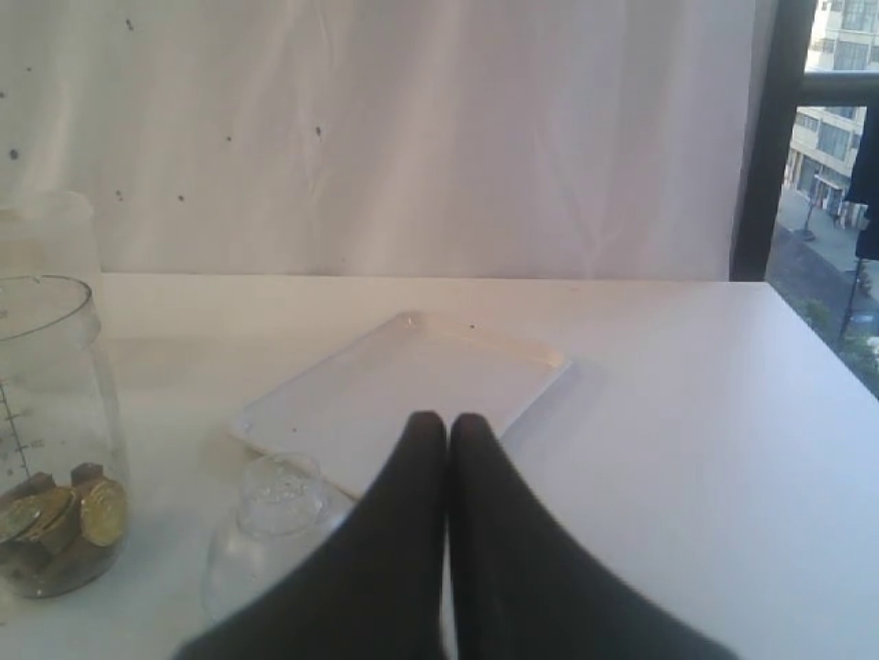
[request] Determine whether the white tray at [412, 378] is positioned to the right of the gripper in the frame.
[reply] no
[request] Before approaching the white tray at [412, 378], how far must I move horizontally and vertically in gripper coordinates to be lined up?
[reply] left by 1.8 centimetres; down by 18.0 centimetres
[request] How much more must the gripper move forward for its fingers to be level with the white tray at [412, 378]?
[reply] 39.6 centimetres
